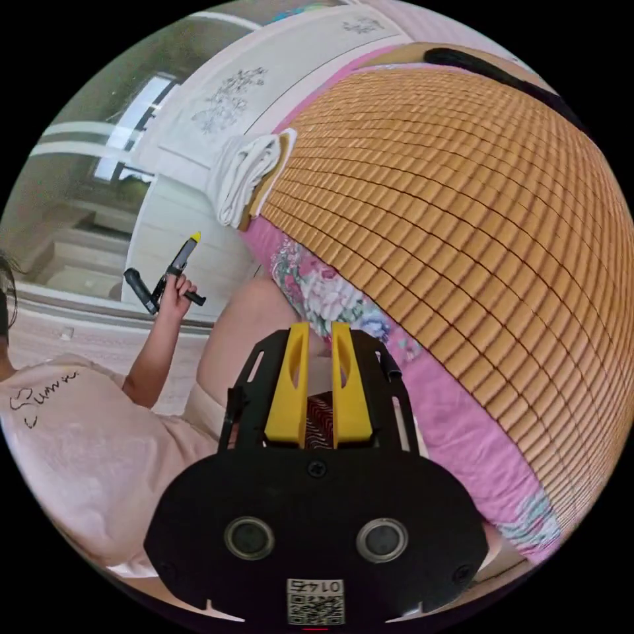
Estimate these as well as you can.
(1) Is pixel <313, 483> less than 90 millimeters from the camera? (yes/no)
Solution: Yes.
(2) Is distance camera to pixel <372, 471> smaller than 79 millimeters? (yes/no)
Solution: Yes.
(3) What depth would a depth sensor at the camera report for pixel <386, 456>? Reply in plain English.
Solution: The distance from the camera to pixel <386, 456> is 45 millimeters.
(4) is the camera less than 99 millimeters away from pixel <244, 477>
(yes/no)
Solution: Yes.
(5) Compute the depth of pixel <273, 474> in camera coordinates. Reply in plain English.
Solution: Relative to the camera, pixel <273, 474> sits at a depth of 42 millimeters.
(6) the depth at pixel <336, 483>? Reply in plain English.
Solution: Pixel <336, 483> has a depth from the camera of 40 millimeters.
